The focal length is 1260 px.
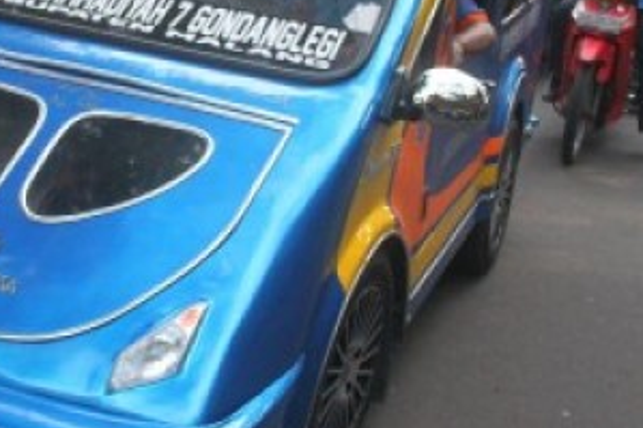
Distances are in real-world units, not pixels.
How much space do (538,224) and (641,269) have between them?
2.39 ft

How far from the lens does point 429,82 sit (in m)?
3.47

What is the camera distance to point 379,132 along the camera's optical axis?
3397 mm

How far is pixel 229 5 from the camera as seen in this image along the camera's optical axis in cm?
363

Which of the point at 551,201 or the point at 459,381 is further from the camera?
the point at 551,201

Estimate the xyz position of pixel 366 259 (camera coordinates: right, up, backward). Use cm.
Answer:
(12, -12, -336)

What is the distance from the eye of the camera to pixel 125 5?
3.66m

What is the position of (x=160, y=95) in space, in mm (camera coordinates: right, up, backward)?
(-431, 316, -3327)

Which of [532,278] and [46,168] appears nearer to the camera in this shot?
[46,168]

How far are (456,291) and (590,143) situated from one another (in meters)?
3.63

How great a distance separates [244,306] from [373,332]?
0.88 m

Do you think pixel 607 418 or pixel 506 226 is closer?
pixel 607 418

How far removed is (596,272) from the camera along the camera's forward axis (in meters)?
5.94

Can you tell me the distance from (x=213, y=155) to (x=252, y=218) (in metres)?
0.24

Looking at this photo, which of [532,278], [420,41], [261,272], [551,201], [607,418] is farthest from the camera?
[551,201]

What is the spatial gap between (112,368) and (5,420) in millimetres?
260

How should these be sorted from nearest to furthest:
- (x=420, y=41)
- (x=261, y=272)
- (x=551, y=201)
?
(x=261, y=272) < (x=420, y=41) < (x=551, y=201)

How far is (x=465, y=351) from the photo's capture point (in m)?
4.79

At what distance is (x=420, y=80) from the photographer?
11.6 ft

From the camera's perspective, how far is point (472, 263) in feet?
18.3

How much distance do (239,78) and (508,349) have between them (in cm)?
195

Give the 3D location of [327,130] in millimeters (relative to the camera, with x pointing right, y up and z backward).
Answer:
(16, 216, -3230)

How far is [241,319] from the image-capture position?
9.36ft
